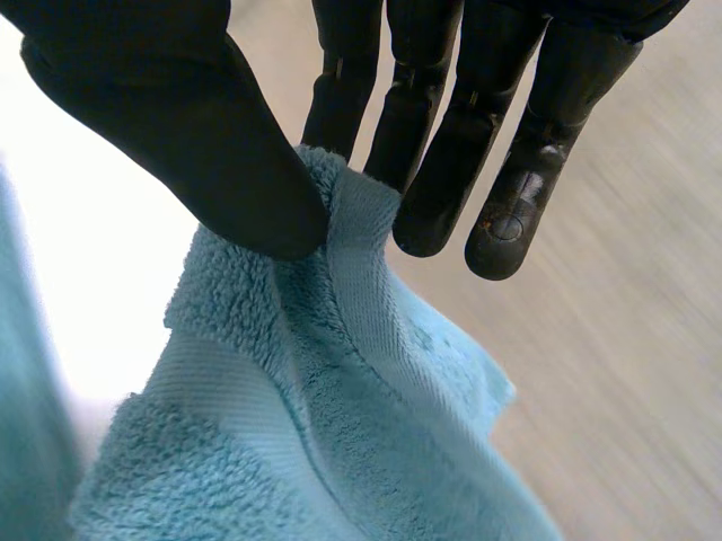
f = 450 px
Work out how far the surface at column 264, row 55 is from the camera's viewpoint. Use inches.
28
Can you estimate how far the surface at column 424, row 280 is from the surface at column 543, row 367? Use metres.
0.17
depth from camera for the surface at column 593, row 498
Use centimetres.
47
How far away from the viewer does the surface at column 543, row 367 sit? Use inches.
20
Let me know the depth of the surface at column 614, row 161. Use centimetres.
51
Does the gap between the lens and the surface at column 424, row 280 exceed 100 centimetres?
No.
